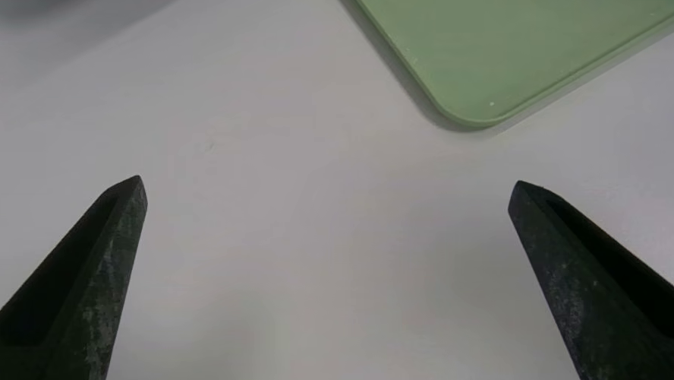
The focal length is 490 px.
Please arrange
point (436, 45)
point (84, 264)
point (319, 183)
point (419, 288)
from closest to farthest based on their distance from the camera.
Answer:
point (84, 264) → point (419, 288) → point (319, 183) → point (436, 45)

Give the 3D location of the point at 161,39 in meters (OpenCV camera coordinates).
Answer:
(-0.137, -0.116, 0.372)

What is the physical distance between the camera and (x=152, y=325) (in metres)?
0.304

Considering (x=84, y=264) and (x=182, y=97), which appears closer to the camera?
(x=84, y=264)

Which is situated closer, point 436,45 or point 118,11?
point 436,45

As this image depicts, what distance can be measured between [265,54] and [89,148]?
14.7 centimetres

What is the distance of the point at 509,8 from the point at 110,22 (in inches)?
11.88

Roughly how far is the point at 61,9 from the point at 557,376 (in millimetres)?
447

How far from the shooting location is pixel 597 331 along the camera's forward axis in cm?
9.2

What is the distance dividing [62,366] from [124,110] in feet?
1.052

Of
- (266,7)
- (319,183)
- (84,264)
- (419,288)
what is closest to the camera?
(84,264)

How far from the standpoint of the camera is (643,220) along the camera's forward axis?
1.018ft

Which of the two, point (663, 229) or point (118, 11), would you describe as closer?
point (663, 229)

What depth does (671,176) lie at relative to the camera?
1.042ft

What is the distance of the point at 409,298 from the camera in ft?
0.993

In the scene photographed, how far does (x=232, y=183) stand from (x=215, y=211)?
2.3cm

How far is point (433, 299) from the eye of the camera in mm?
302

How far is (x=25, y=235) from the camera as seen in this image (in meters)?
0.329

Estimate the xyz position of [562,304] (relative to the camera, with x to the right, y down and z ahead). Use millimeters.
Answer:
(47, 24, 106)

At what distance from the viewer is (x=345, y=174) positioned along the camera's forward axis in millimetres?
330

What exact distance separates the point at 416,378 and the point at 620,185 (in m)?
0.173

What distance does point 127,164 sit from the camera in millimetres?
341

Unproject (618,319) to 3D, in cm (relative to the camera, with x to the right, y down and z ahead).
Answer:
(4.7, 2.2, 8.5)
